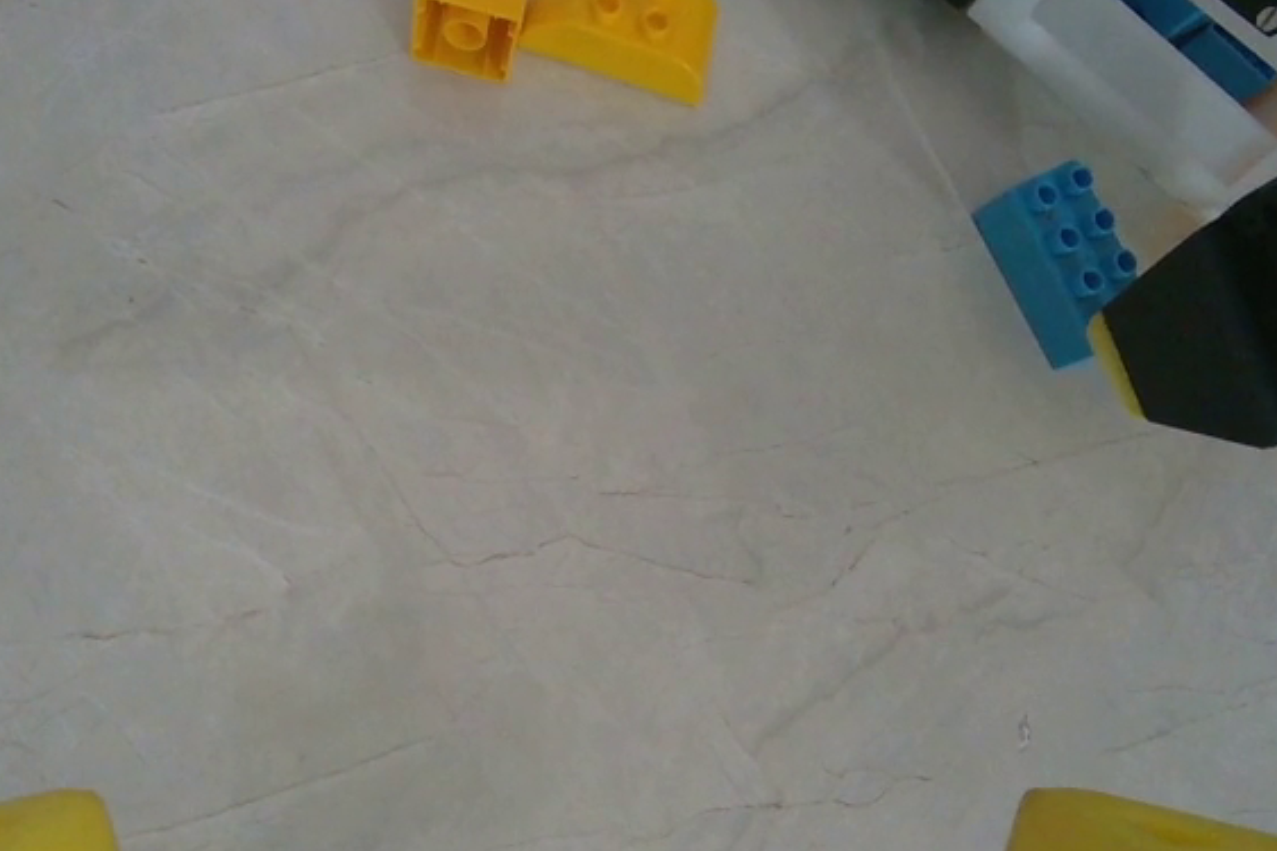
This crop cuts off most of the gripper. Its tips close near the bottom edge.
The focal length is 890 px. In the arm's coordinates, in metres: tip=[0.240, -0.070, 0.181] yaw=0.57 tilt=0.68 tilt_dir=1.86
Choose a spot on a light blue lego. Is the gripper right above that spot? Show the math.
Light blue lego: at (1049, 230)
Spot straight below the gripper: (430, 739)
Error right in the image ≈ 0.202 m
Error up in the image ≈ 0.164 m
Image right, in the arm's axes = (cos(yaw), sin(yaw)) = (cos(0.57), sin(0.57)) = (0.842, 0.540)
Image up, in the arm's axes = (-sin(yaw), cos(yaw)) = (-0.540, 0.842)
Move = error right × image right + error up × image up = 0.202 × (0.842, 0.540) + 0.164 × (-0.540, 0.842) = (0.082, 0.247) m
New position = tip + move = (0.240, -0.070) + (0.082, 0.247) = (0.322, 0.177) m
Length of the move = √(0.082² + 0.247²) = 0.260 m
Lined up (within 0.02 m)? 0.260 ≥ 0.02, so no
